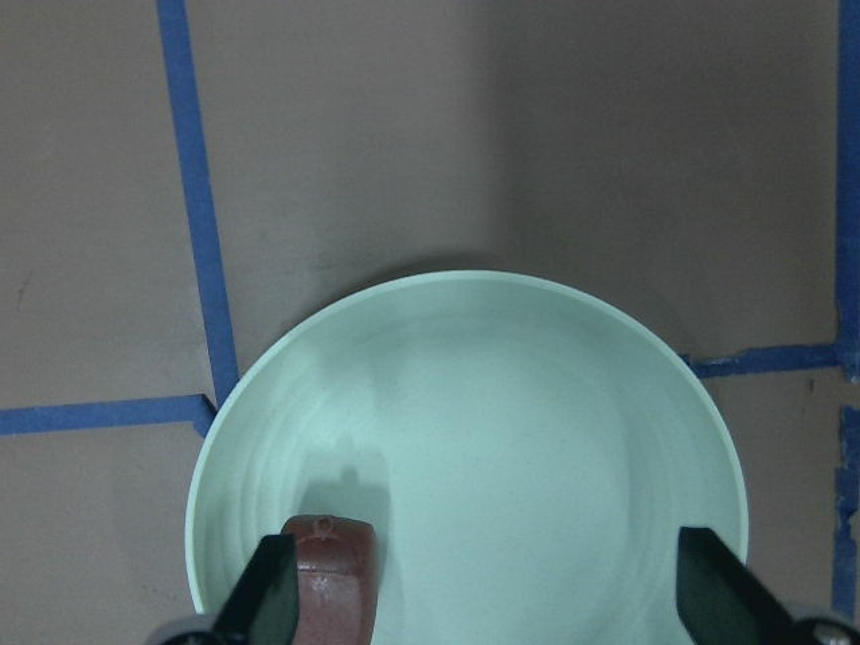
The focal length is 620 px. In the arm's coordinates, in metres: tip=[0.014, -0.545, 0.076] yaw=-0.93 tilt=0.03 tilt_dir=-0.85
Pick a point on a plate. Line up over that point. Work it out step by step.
Plate: pixel (527, 446)
Spot straight below the gripper: (462, 454)
Offset right in the picture ≈ 0.025 m
Offset up in the picture ≈ 0.002 m
Picture right, in the arm's axes = (cos(yaw), sin(yaw)) = (cos(-0.93), sin(-0.93)) = (0.598, -0.802)
Picture up, in the arm's axes = (-sin(yaw), cos(yaw)) = (0.802, 0.598)
Move = offset right · picture right + offset up · picture up = 0.025 · (0.598, -0.802) + 0.002 · (0.802, 0.598) = (0.017, -0.019) m
Goal = tip + move = (0.014, -0.545) + (0.017, -0.019) = (0.031, -0.564) m
Distance to move = √(0.017² + (-0.019)²) = 0.025 m
Lined up to begin with (within 0.02 m)? 0.025 ≥ 0.02, so no
